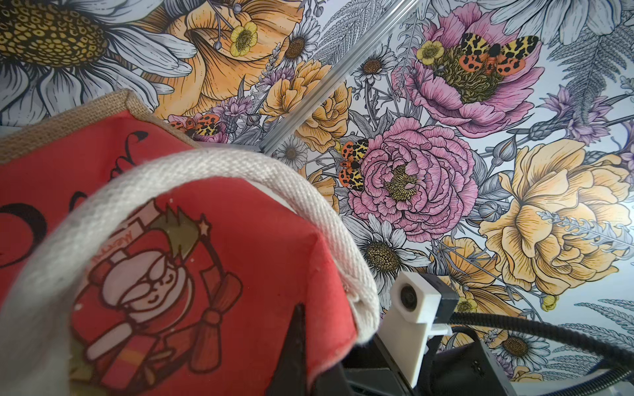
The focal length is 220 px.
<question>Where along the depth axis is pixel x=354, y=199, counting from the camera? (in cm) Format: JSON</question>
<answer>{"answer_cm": 74}</answer>
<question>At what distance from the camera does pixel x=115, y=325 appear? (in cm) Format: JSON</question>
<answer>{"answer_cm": 9}</answer>
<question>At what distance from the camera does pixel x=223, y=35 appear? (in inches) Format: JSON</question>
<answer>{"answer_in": 15}</answer>
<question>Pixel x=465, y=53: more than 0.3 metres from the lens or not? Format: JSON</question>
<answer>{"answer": true}</answer>
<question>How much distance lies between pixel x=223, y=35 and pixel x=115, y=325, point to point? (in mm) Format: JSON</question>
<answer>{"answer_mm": 421}</answer>
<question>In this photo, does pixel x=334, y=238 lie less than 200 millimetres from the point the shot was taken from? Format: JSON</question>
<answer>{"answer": true}</answer>
